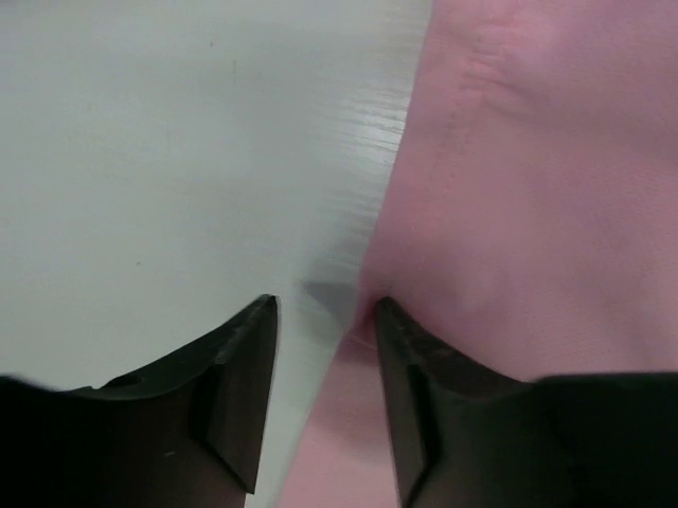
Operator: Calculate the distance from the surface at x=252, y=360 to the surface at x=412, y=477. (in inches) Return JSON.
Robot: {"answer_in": 2.1}
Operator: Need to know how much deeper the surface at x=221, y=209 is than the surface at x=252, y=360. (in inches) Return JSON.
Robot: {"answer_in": 2.0}
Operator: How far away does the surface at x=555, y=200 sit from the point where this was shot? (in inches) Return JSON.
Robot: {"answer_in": 4.8}
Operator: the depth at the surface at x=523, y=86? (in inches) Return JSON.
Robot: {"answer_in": 4.7}
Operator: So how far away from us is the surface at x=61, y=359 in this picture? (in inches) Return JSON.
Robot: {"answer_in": 9.2}
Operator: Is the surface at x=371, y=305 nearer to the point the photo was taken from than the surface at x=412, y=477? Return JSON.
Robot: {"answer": false}
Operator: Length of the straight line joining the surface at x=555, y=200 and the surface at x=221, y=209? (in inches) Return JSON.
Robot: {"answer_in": 4.8}
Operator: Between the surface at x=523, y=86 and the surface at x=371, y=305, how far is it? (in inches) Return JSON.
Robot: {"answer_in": 3.4}
